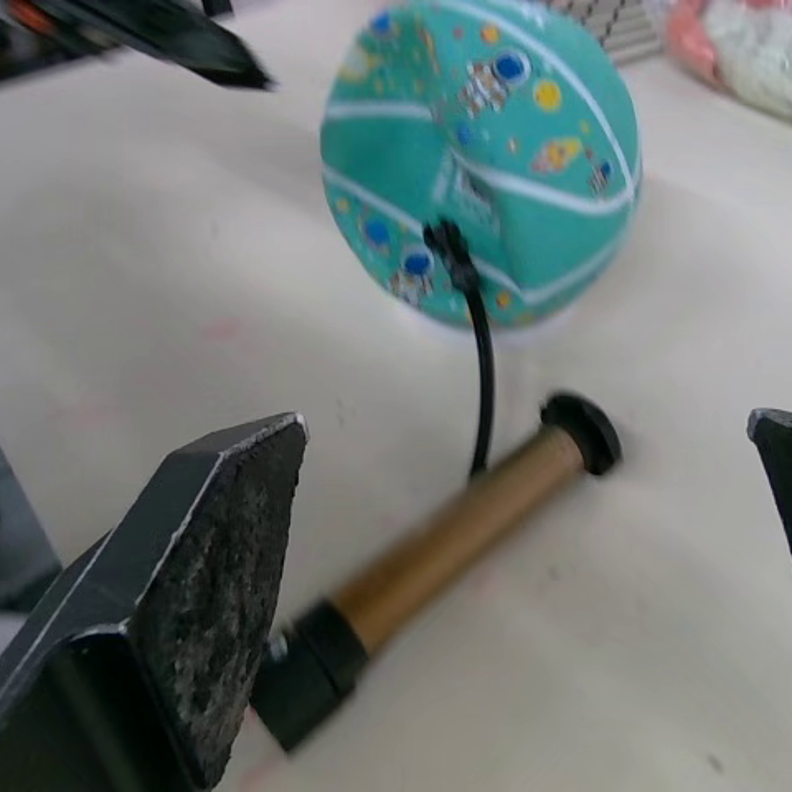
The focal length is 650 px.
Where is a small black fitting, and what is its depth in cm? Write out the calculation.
Location: (568, 411)
Edges: (552, 396), (616, 463)
Size in the image = sqrt((616 - 552)**2 + (463 - 396)**2) = 93 px
Physical size ~ 4.1 cm
Depth = focal length * physical size / size in the image = 650 * 4.1 / 93 = 28.7 cm
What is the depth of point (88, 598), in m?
0.058
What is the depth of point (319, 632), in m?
0.233
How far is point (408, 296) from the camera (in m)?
0.360
